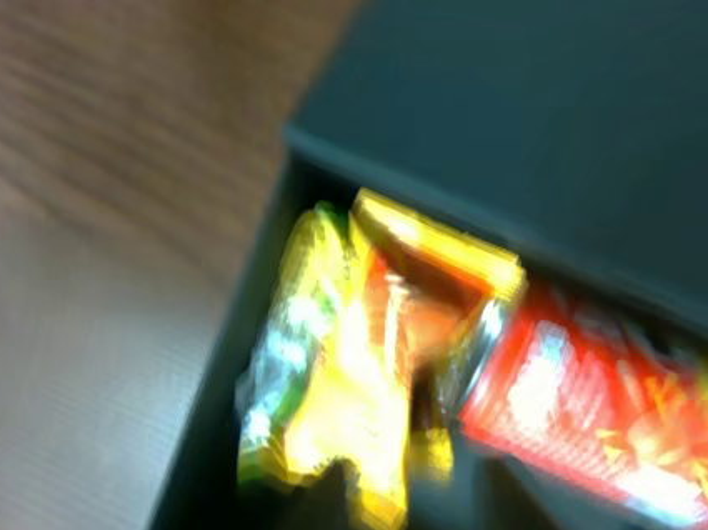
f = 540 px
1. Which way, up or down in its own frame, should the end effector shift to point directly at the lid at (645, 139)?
It's up.
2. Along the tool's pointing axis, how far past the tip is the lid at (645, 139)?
The lid is 4.8 inches ahead.
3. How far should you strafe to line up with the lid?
3.2 inches right or so.
